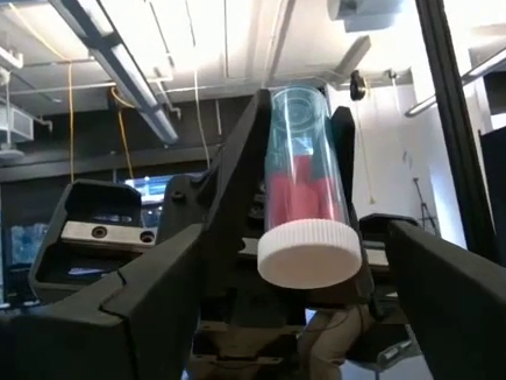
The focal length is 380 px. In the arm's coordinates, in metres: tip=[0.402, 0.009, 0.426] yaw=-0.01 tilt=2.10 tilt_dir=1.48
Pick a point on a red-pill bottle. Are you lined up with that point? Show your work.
Red-pill bottle: at (306, 198)
Going straight down, the gripper lands at: (295, 240)
Gap right in the image ~ 0.003 m
Gap up in the image ~ -0.011 m (measured parallel to the ground, though from here the point appears above the landing spot)
Image right, in the arm's axes = (cos(yaw), sin(yaw)) = (cos(-0.01), sin(-0.01)) = (1.000, -0.010)
Image up, in the arm's axes = (-sin(yaw), cos(yaw)) = (0.010, 1.000)
Move = gap right * image right + gap up * image up = 0.003 * (1.000, -0.010) + (-0.011) * (0.010, 1.000) = (0.003, -0.011) m
Goal = tip + move = (0.402, 0.009) + (0.003, -0.011) = (0.405, -0.002) m
Distance to move = sqrt(0.003**2 + (-0.011)**2) = 0.011 m
Lined up (within 0.02 m)? 0.011 < 0.02, so yes
